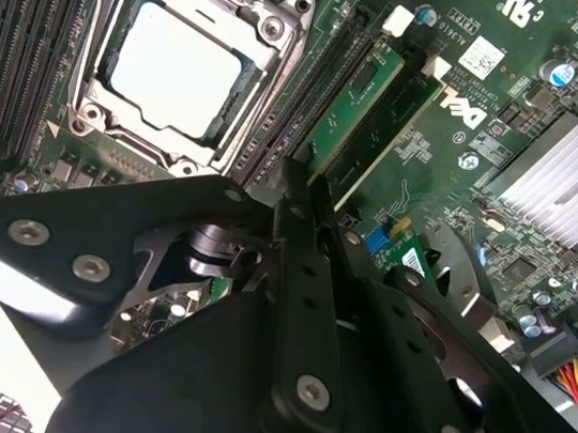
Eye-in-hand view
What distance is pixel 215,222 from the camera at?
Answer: approximately 11.0 centimetres
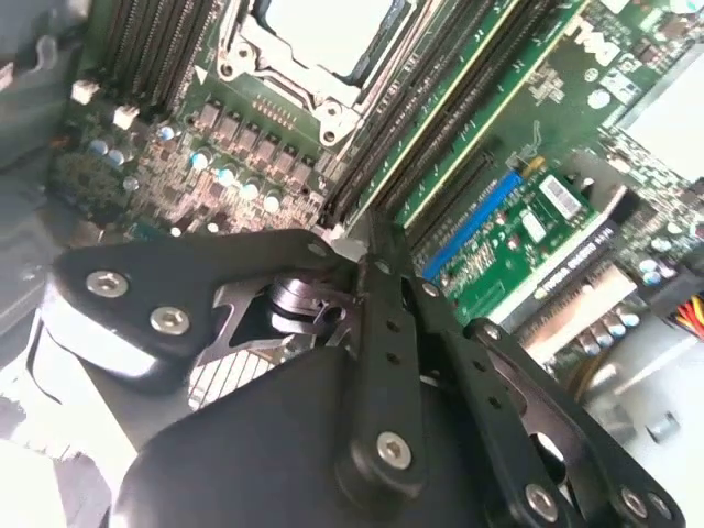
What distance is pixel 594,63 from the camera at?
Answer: approximately 18.8 centimetres
